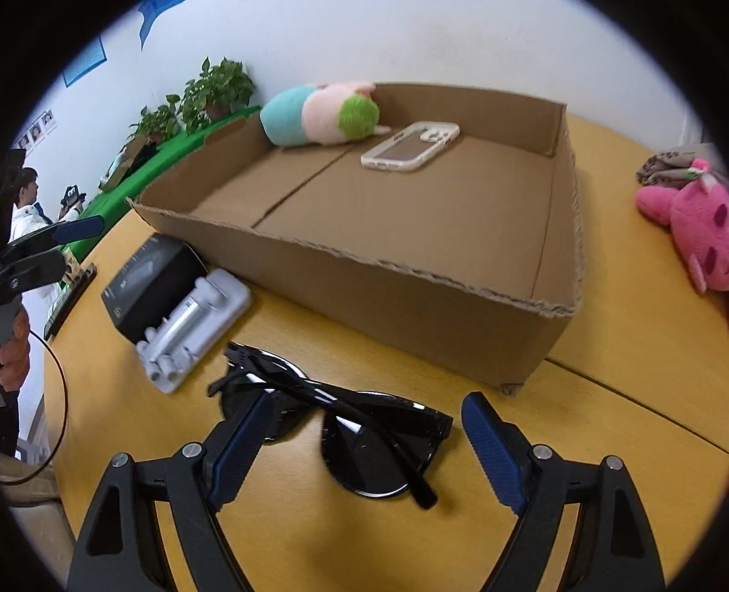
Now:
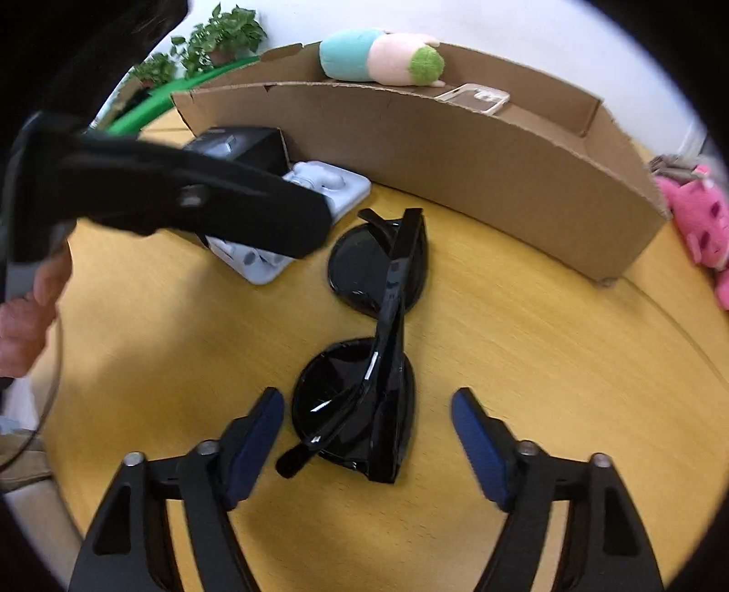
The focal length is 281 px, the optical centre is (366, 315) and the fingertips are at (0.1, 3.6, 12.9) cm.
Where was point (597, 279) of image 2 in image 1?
[497, 385]
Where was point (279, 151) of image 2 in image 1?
[194, 262]
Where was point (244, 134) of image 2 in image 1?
[167, 249]
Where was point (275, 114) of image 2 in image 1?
[189, 232]
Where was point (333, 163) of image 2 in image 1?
[229, 273]
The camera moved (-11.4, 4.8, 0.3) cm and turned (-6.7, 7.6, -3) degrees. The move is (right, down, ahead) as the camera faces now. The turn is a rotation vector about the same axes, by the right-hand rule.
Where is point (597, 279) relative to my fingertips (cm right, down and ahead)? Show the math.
Match in image 1: (497, 385)
Lens distortion: too large to triangulate
Estimated depth ≈ 14.2 cm
Right of the camera ≈ 15.8 cm
Down from the camera ≈ -2.5 cm
Offset = (right, down, depth) − fingertips = (15.8, -2.5, 14.2) − (0.1, 3.6, 12.9) = (15.7, -6.1, 1.3) cm
If I closed now, would that point be between the fingertips? no
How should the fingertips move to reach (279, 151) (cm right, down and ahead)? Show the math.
Match in image 1: (194, 262)
Lens distortion: too large to triangulate
Estimated depth ≈ 18.2 cm
Right of the camera ≈ -6.7 cm
Down from the camera ≈ -12.7 cm
Offset = (right, down, depth) − fingertips = (-6.7, -12.7, 18.2) − (0.1, 3.6, 12.9) = (-6.8, -16.3, 5.3) cm
If I closed now, would that point be between the fingertips? no
